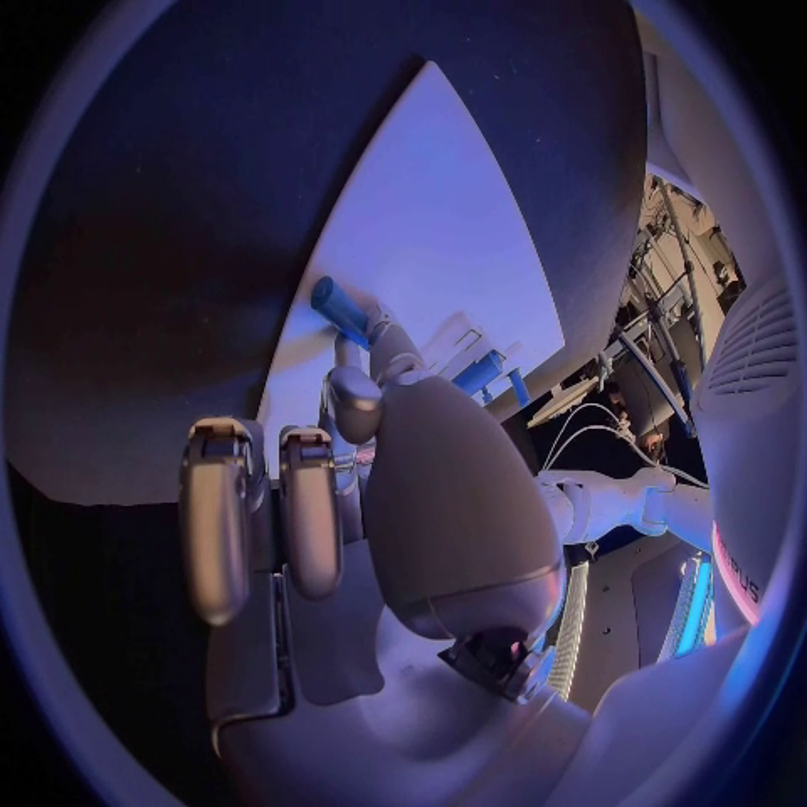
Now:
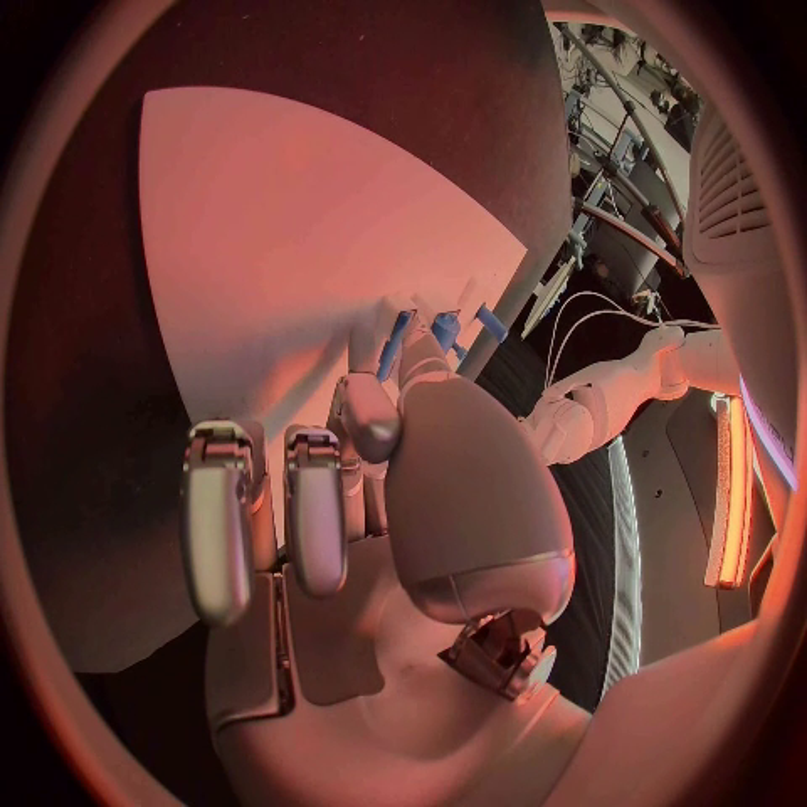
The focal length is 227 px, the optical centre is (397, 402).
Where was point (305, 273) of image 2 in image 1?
[436, 257]
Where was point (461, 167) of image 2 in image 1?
[548, 255]
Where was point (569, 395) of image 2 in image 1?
[560, 486]
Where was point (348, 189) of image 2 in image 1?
[486, 225]
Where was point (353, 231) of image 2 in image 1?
[474, 253]
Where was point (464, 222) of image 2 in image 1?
[533, 295]
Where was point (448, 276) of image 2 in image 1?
[505, 328]
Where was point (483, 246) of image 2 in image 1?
[537, 321]
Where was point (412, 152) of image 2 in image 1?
[527, 227]
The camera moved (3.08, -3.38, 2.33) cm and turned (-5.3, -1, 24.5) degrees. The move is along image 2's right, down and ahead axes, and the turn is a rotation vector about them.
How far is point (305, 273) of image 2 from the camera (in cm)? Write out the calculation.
In image 1: (436, 257)
Lens distortion: too large to triangulate
Depth ≈ 8.3 cm
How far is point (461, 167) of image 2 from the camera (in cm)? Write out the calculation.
In image 1: (548, 255)
Lens distortion: too large to triangulate
Depth ≈ 10.2 cm
